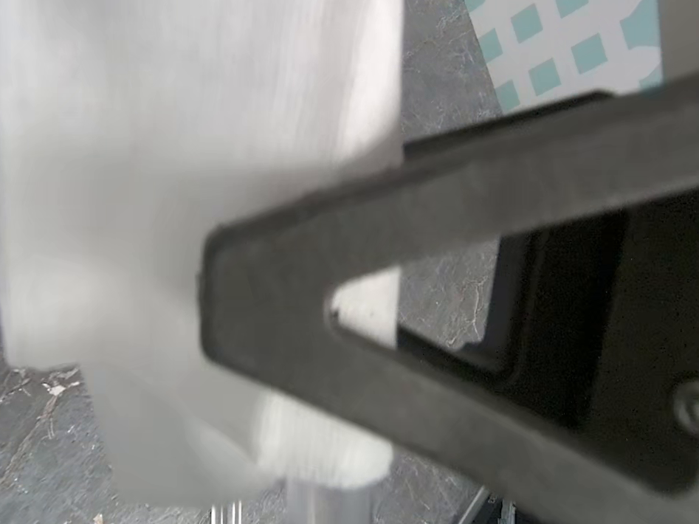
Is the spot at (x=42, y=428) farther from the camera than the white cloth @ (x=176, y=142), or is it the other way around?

spot at (x=42, y=428)

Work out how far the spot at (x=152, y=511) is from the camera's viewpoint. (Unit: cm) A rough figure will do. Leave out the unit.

21

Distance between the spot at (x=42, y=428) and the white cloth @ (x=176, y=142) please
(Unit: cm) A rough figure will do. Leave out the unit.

18

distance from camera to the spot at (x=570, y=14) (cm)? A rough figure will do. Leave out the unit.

56

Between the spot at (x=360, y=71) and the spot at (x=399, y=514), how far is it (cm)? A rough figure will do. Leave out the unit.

32

